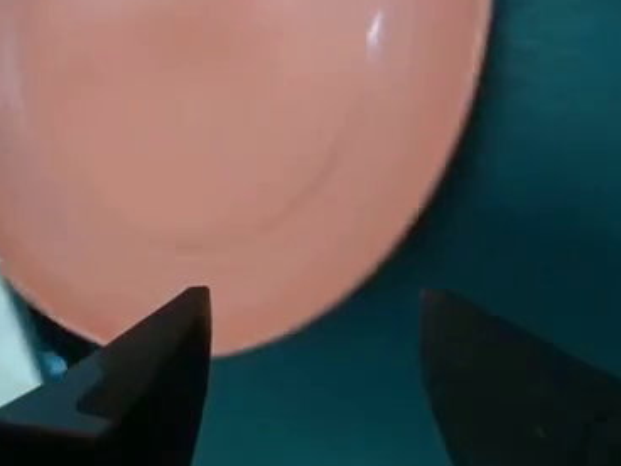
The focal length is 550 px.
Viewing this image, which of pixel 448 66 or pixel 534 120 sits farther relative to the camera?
pixel 534 120

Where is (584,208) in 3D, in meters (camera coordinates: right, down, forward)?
(0.087, -0.008, 0.182)

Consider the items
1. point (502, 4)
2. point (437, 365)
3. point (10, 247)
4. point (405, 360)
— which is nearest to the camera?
point (437, 365)

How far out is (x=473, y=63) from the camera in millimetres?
155

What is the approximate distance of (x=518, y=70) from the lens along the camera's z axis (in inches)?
7.22

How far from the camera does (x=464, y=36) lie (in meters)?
0.156

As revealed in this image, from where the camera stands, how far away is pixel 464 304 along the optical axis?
9.6 cm

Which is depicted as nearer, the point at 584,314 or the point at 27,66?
the point at 584,314

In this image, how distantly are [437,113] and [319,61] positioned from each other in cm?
5.7

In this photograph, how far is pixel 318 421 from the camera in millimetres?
226

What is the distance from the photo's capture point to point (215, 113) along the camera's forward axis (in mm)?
218

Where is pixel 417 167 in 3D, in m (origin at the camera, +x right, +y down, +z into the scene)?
(0.031, -0.019, 0.162)

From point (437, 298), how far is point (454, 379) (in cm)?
1.6

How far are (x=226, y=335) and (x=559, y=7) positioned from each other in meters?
0.153

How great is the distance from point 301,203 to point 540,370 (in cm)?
13.2

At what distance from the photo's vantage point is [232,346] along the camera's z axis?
0.618 ft

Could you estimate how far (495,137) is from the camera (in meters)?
0.188

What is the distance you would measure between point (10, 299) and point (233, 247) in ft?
0.496

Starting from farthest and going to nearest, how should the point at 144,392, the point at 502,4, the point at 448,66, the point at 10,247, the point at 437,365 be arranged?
the point at 10,247
the point at 502,4
the point at 448,66
the point at 437,365
the point at 144,392

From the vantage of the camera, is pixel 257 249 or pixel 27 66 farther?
pixel 27 66

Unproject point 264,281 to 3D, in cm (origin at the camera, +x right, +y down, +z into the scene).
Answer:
(-1.7, 1.7, 19.4)

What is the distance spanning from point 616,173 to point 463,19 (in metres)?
0.070

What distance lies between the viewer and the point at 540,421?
69 mm
